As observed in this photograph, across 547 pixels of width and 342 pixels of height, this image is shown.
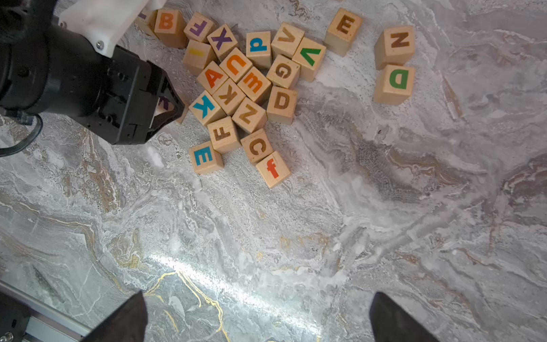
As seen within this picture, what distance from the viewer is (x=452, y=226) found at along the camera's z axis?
271 millimetres

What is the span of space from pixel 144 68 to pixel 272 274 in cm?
23.8

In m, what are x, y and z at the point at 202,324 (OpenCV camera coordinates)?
(-0.088, 0.177, 0.272)

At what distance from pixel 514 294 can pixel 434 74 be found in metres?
0.239

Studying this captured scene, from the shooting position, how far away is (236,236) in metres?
0.281

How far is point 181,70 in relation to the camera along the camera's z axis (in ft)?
1.006

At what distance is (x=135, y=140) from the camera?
0.607 feet

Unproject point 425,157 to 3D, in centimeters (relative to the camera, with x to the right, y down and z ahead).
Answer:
(17.4, -1.4, 28.0)

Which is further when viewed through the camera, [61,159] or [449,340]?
[61,159]

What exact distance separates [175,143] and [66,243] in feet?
0.661

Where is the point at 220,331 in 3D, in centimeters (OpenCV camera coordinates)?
(-6.5, 18.3, 27.0)

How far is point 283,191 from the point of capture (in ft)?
0.930

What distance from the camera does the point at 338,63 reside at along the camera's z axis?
0.296 metres

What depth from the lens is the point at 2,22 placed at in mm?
96

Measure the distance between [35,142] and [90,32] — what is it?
0.270 meters

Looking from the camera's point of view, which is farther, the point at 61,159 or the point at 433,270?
the point at 61,159

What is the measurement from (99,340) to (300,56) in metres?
0.279

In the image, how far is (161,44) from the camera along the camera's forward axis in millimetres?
312

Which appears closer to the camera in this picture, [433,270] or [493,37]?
[433,270]

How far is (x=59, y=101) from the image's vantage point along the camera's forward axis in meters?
0.142

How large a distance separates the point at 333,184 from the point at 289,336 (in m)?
0.175
